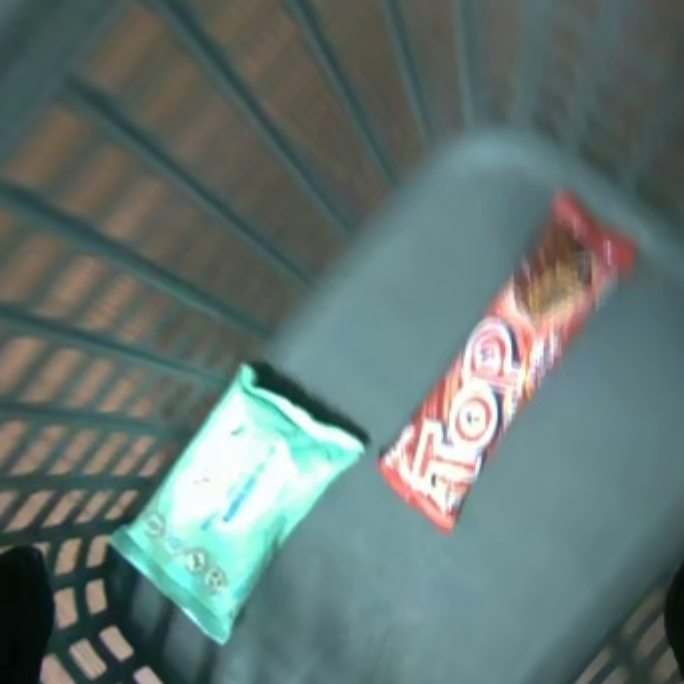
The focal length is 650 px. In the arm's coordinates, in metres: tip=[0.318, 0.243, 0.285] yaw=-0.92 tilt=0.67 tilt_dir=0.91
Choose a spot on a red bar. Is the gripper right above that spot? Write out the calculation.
Red bar: pixel (510, 364)
Spot straight below the gripper: (451, 508)
Offset right in the image ≈ 0.033 m
Offset up in the image ≈ 0.075 m
Image right, in the arm's axes = (cos(yaw), sin(yaw)) = (cos(-0.92), sin(-0.92)) = (0.606, -0.796)
Image up, in the arm's axes = (-sin(yaw), cos(yaw)) = (0.796, 0.606)
Move = offset right * image right + offset up * image up = 0.033 * (0.606, -0.796) + 0.075 * (0.796, 0.606) = (0.080, 0.019) m
Goal = tip + move = (0.318, 0.243) + (0.080, 0.019) = (0.398, 0.262) m
Distance to move = sqrt(0.080^2 + 0.019^2) = 0.082 m
Lined up (within 0.02 m)? 0.082 >= 0.02, so no
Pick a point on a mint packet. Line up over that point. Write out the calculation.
Mint packet: pixel (237, 504)
Spot straight below the gripper: (451, 508)
Offset right in the image ≈ -0.111 m
Offset up in the image ≈ 0.001 m
Image right, in the arm's axes = (cos(yaw), sin(yaw)) = (cos(-0.92), sin(-0.92)) = (0.606, -0.796)
Image up, in the arm's axes = (-sin(yaw), cos(yaw)) = (0.796, 0.606)
Move = offset right * image right + offset up * image up = -0.111 * (0.606, -0.796) + 0.001 * (0.796, 0.606) = (-0.066, 0.089) m
Goal = tip + move = (0.318, 0.243) + (-0.066, 0.089) = (0.252, 0.332) m
Distance to move = sqrt((-0.066)^2 + 0.089^2) = 0.111 m
Lined up to begin with (within 0.02 m)? 0.111 >= 0.02, so no
